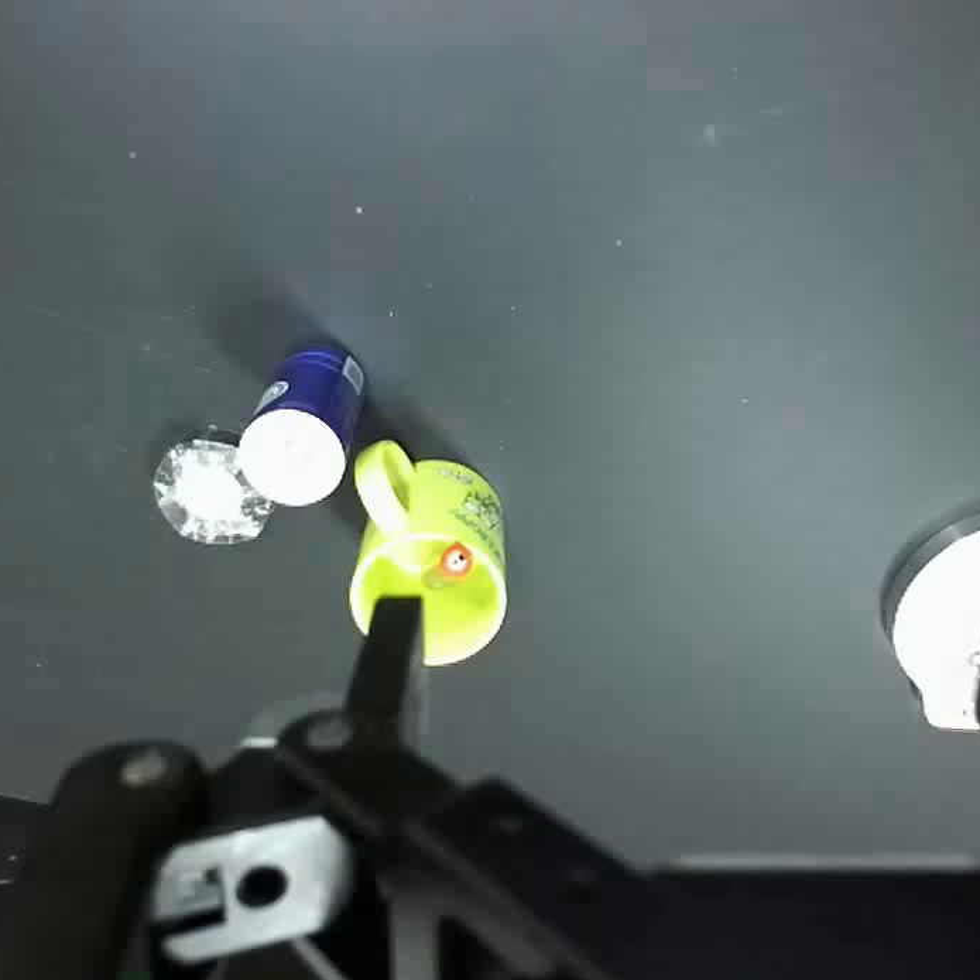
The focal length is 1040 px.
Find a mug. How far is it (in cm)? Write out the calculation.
Pixel: (432, 541)
Edges: (359, 551), (503, 557)
Apparent size = sqrt((503 - 359)^2 + (557 - 551)^2) = 144 px
Real size: about 7.9 cm
Depth = focal length * real size / apparent size = 1040 * 7.9 / 144 = 57.1 cm
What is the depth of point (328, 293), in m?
0.59
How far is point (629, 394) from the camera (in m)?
0.62
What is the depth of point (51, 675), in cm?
71.4
